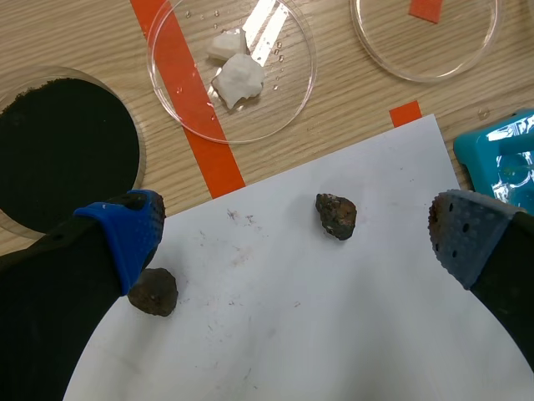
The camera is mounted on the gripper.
the dark rock real width (cm): 2.0
nearer item, the empty petri dish vs the dark rock: dark rock
